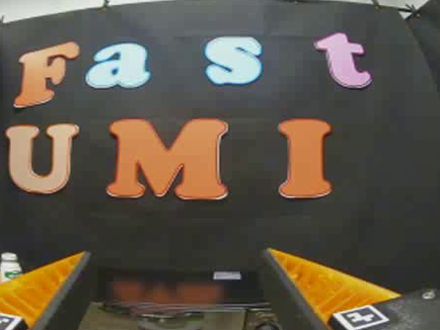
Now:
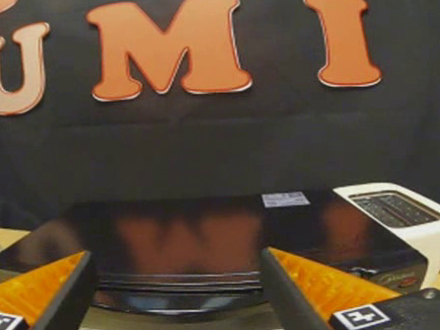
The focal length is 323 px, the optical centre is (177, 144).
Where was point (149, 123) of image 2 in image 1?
[146, 214]
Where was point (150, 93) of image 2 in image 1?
[150, 195]
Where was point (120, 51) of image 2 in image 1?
[132, 160]
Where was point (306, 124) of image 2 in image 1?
[268, 226]
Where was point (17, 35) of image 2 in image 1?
[50, 129]
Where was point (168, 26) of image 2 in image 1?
[171, 144]
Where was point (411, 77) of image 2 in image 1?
[357, 188]
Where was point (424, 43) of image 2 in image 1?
[378, 160]
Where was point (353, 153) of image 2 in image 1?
[305, 249]
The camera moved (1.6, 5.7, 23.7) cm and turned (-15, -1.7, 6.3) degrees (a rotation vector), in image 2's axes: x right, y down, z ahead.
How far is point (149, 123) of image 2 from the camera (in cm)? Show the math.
Same point in image 1: (146, 214)
Lens distortion: too large to triangulate
Depth ≈ 77.0 cm
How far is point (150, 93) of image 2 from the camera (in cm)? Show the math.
Same point in image 1: (150, 195)
Lens distortion: too large to triangulate
Depth ≈ 75.6 cm
